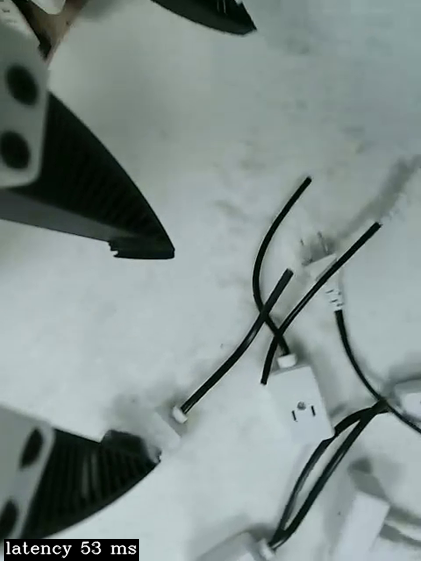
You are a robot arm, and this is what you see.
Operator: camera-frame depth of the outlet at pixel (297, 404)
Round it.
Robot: 0.25 meters
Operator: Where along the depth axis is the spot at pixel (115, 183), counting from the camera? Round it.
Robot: 0.10 meters
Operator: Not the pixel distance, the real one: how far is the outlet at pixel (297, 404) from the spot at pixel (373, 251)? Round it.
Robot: 0.11 meters
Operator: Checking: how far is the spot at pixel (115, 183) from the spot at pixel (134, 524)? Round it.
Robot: 0.26 meters
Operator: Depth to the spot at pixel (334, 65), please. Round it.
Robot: 0.26 meters
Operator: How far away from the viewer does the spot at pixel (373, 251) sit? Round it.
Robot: 0.26 meters
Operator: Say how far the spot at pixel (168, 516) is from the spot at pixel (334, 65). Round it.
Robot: 0.33 meters
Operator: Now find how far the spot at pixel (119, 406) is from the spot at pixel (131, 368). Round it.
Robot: 0.03 meters
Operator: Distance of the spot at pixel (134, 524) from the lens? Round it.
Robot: 0.27 meters
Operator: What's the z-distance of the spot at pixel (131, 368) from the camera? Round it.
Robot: 0.28 meters
